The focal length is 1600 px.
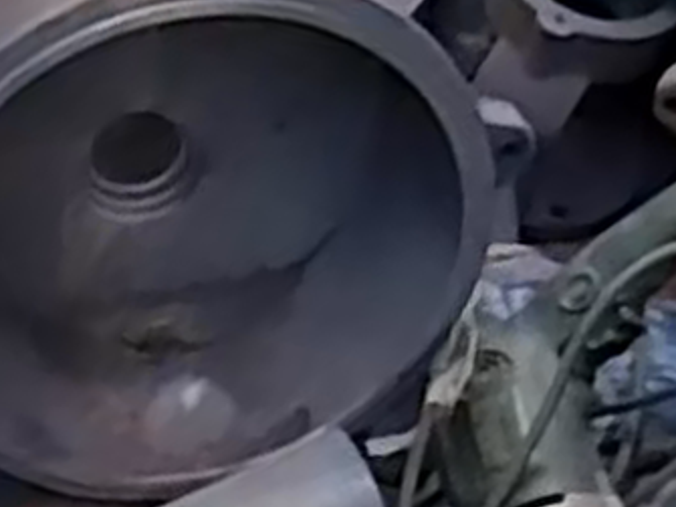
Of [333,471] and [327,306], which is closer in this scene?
[333,471]

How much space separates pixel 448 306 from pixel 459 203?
0.06 meters

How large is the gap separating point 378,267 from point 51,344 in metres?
0.20

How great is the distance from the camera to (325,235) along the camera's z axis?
971 millimetres

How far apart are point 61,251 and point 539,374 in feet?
0.93

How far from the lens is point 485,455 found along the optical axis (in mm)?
838

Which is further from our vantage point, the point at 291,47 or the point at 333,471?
the point at 291,47

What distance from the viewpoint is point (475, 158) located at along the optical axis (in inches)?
32.54

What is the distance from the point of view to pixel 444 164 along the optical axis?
2.771ft

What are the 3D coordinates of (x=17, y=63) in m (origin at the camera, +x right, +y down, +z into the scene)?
(-0.144, -0.086, 0.714)

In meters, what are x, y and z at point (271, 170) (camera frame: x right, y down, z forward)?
(-0.040, -0.049, 0.959)

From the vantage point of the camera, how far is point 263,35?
0.93 metres

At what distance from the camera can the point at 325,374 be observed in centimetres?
92.2

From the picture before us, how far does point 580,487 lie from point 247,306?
256 mm

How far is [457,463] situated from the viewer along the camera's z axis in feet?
2.76

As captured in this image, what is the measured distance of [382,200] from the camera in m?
0.93

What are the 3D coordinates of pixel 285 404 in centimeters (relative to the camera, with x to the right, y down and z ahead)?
(-3.0, 8.8, 93.1)

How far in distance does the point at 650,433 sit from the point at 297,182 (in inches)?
9.70

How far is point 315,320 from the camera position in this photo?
941 mm

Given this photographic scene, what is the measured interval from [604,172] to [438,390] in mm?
332
